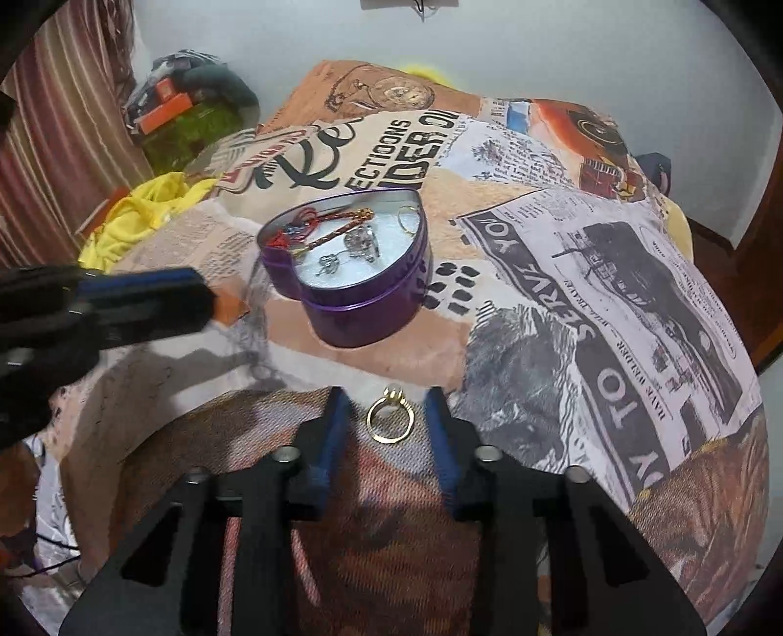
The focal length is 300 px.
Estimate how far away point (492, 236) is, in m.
0.181
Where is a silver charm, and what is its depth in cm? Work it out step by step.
Pixel: (360, 241)
Endpoints: (347, 251), (377, 239)
Span in the image = √((377 - 347)² + (251 - 239)²) = 32 px
Real span ≈ 1.6 cm
Depth = focal length × real span / span in the image = 300 × 1.6 / 32 = 15.0 cm
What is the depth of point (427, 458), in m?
0.108
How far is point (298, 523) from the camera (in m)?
0.089
